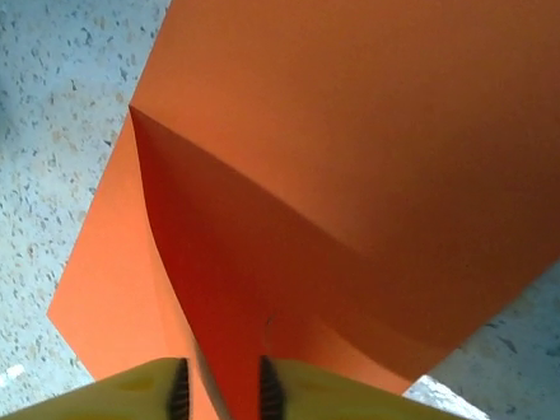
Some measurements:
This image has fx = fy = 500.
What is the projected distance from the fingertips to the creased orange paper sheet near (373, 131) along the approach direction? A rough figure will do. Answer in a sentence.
The creased orange paper sheet near (373, 131) is 2 cm ahead.
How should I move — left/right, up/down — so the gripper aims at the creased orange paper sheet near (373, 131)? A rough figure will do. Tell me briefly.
3 cm to the right and 4 cm up.
